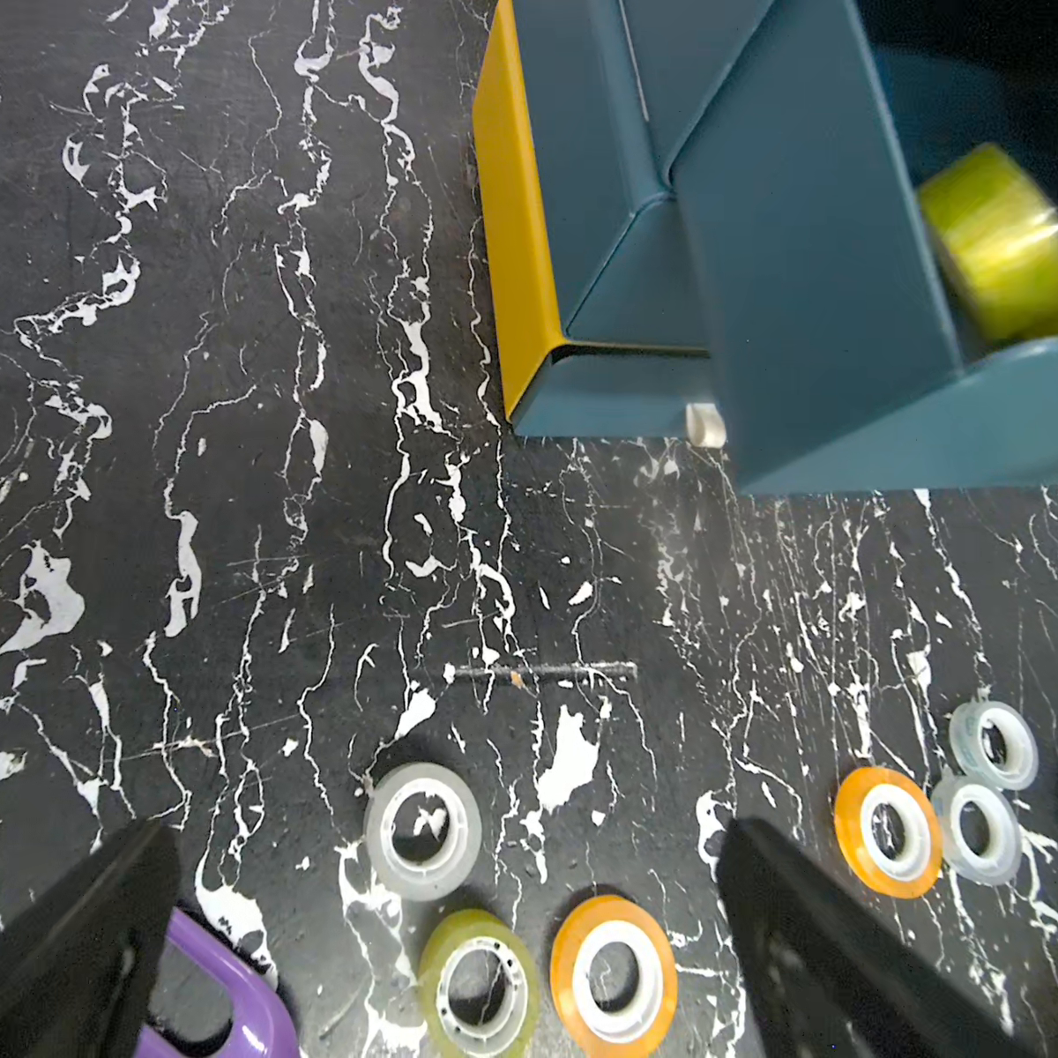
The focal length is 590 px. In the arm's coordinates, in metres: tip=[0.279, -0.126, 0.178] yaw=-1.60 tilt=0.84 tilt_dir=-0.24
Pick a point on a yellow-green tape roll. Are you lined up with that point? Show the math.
Yellow-green tape roll: pixel (467, 931)
Where the gripper would land, going straight down: (359, 785)
Error right in the picture: about 0.042 m
Error up in the picture: about -0.049 m
Picture right, in the arm's axes = (cos(yaw), sin(yaw)) = (cos(-1.60), sin(-1.60)) = (-0.029, -1.000)
Picture up, in the arm's axes = (-sin(yaw), cos(yaw)) = (1.000, -0.029)
Move = error right * picture right + error up * picture up = 0.042 * (-0.029, -1.000) + (-0.049) * (1.000, -0.029) = (-0.050, -0.041) m
Goal = tip + move = (0.279, -0.126) + (-0.050, -0.041) = (0.229, -0.167) m
Length of the move = sqrt((-0.050)^2 + (-0.041)^2) = 0.065 m
Lined up (within 0.02 m)? 0.065 >= 0.02, so no
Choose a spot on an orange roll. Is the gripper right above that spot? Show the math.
Orange roll: pixel (903, 875)
Where the gripper would land, going straight down: (359, 785)
Error right in the picture: about 0.259 m
Error up in the picture: about -0.040 m
Picture right, in the arm's axes = (cos(yaw), sin(yaw)) = (cos(-1.60), sin(-1.60)) = (-0.029, -1.000)
Picture up, in the arm's axes = (-sin(yaw), cos(yaw)) = (1.000, -0.029)
Move = error right * picture right + error up * picture up = 0.259 * (-0.029, -1.000) + (-0.040) * (1.000, -0.029) = (-0.048, -0.258) m
Goal = tip + move = (0.279, -0.126) + (-0.048, -0.258) = (0.231, -0.384) m
Length of the move = sqrt((-0.048)^2 + (-0.258)^2) = 0.262 m
Lined up (within 0.02 m)? 0.262 >= 0.02, so no
